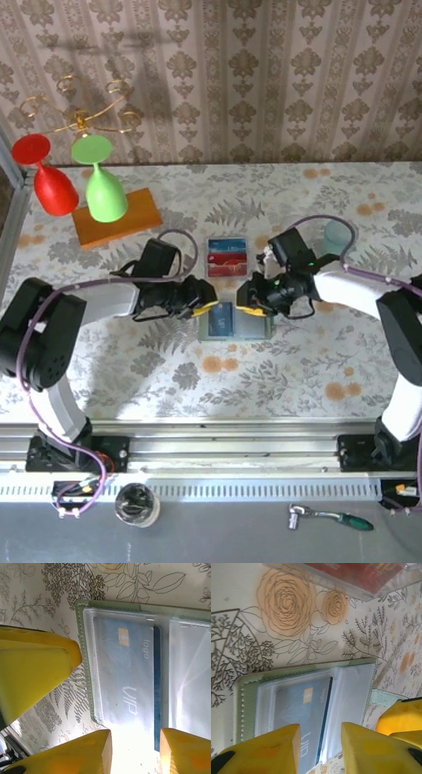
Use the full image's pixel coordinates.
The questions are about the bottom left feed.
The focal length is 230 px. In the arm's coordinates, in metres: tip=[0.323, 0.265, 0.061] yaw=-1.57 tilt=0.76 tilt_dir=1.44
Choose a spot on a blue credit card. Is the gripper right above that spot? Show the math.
Blue credit card: pixel (126, 682)
Where the gripper would land: (195, 694)
Offset right in the picture ≈ -0.052 m
Offset up in the picture ≈ -0.009 m, ignoring height (the point only appears above the landing spot because of the viewpoint)
Picture right, in the arm's axes = (cos(yaw), sin(yaw)) = (cos(-1.57), sin(-1.57)) = (0.001, -1.000)
Picture up, in the arm's axes = (-sin(yaw), cos(yaw)) = (1.000, 0.001)
Move = offset right × picture right + offset up × picture up = -0.052 × (0.001, -1.000) + (-0.009) × (1.000, 0.001) = (-0.009, 0.052) m
New position = tip + move = (0.323, 0.265) + (-0.009, 0.052) = (0.314, 0.317) m
Length of the move = √((-0.009)² + 0.052²) = 0.053 m
Lined up (within 0.02 m)? 0.053 ≥ 0.02, so no
